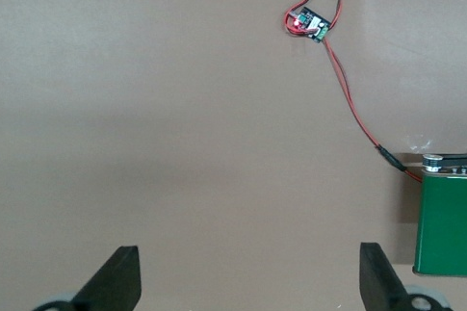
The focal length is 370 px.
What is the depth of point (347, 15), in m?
0.573
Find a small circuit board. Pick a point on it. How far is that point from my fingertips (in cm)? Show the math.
Where the fingertips would meet: pixel (252, 253), depth ≈ 16.4 cm
Small circuit board: pixel (309, 21), depth ≈ 56.4 cm
Forward = object depth − fingertip depth = 56.4 − 16.4 = 40.0 cm
Right of the fingertips ≈ 6.2 cm
Down from the fingertips ≈ -19.9 cm
Distance = √(forward² + right² + down²) = √(40.0² + 6.2² + (-19.9)²) = 45.1 cm
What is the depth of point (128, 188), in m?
0.597
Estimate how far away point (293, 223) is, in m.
0.609
